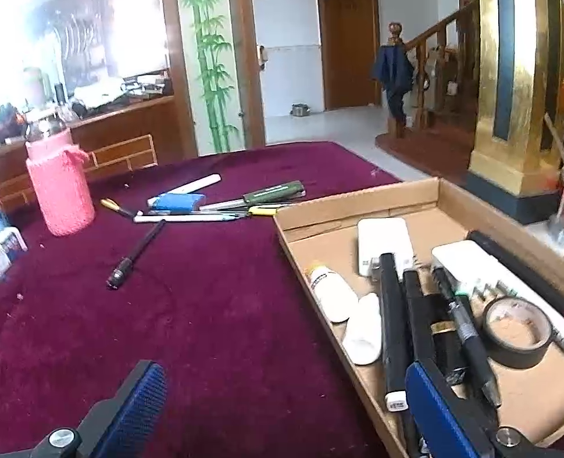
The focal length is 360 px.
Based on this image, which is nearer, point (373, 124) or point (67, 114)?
point (67, 114)

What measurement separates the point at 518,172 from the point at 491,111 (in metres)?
0.410

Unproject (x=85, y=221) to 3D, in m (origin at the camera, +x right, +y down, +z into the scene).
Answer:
(-0.285, -0.016, 0.466)

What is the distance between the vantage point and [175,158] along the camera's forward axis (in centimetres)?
122.0

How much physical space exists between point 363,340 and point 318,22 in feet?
16.687

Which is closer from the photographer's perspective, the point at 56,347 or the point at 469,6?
the point at 56,347

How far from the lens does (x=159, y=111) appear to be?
3.682ft

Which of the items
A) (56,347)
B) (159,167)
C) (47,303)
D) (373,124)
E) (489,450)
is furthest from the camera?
(373,124)

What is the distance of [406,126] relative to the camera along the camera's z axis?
3.270 metres

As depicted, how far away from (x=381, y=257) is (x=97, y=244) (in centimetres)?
34.6

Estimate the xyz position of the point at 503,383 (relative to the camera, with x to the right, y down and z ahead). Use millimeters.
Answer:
(147, 98, 187)

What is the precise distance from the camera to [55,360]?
24.6cm

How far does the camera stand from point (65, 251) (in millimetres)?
415

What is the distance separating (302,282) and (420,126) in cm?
333.3

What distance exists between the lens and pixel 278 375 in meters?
0.230

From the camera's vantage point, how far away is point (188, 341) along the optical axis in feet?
0.870

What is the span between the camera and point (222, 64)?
126.2 centimetres

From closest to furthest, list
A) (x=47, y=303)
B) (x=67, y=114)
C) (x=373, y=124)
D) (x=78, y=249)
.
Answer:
(x=47, y=303) → (x=78, y=249) → (x=67, y=114) → (x=373, y=124)

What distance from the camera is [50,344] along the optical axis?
0.263m

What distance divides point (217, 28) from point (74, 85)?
0.575 m

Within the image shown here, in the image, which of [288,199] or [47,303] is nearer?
[47,303]

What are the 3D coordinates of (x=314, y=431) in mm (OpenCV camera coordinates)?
(19, 120, 189)

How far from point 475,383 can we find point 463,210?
9.20 inches
